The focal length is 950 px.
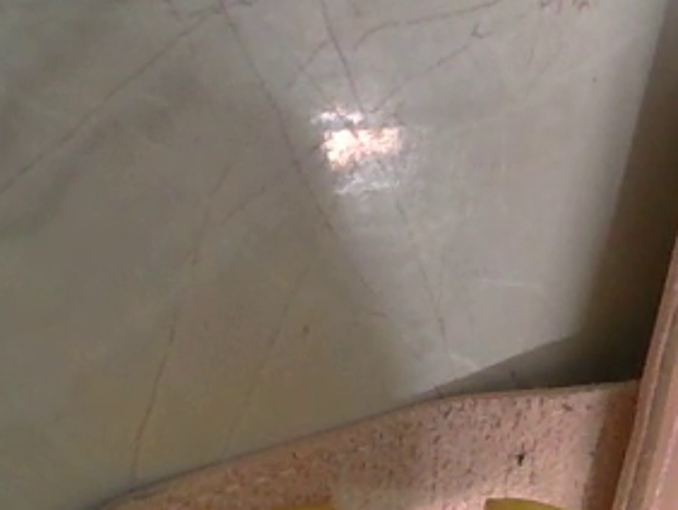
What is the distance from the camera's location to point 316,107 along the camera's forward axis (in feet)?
0.236

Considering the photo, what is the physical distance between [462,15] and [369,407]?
38 mm

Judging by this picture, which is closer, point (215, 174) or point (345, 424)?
point (215, 174)

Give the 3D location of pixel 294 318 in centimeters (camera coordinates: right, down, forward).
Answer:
(-0.4, 0.5, 8.1)

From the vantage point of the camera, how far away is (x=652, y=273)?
0.340ft

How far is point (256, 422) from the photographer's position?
0.278 feet

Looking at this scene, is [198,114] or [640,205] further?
[640,205]

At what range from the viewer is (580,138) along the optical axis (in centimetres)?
8.7

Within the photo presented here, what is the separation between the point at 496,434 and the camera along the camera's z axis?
0.099 m

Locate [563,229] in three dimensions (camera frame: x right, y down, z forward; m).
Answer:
(0.022, -0.003, 0.092)

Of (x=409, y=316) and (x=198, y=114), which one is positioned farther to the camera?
(x=409, y=316)

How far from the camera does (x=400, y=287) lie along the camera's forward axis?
0.280ft

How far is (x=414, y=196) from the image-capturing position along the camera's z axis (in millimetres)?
81

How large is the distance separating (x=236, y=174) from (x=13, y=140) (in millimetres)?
16

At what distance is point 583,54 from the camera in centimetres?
8.2

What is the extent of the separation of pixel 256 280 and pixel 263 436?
1.7 cm

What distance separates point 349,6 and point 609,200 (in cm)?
3.9

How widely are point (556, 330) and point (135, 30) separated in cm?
5.7

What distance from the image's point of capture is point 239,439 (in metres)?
0.085

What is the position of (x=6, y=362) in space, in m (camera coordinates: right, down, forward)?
(-0.024, 0.008, 0.070)
